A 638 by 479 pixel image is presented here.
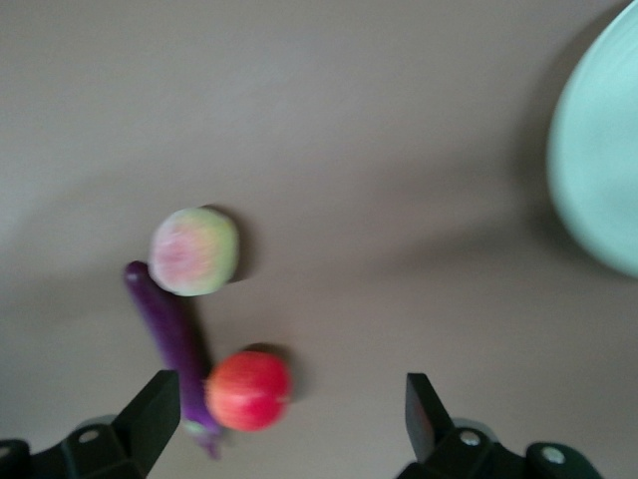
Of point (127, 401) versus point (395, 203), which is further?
point (127, 401)

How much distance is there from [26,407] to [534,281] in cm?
61.7

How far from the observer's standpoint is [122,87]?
0.353m

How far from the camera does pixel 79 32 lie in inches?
13.59

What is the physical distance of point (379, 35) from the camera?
307 mm

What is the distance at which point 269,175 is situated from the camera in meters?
0.355

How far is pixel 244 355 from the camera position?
37.6 cm

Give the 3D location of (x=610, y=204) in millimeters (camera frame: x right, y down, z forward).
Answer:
(230, -29, 303)

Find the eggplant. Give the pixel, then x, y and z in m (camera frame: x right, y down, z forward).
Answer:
[169,329], at (-0.151, 0.089, 0.384)

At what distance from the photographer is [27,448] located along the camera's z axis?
11.1 centimetres

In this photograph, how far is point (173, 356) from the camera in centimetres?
39.1

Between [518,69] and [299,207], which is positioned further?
[299,207]

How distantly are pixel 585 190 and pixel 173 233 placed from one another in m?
0.333

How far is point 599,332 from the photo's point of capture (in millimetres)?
344

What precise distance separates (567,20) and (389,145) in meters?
0.155

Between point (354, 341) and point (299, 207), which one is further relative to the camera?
point (354, 341)

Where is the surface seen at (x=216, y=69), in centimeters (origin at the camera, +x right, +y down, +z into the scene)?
(-9.1, -15.0, 33.5)

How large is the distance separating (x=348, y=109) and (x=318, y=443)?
0.359 m
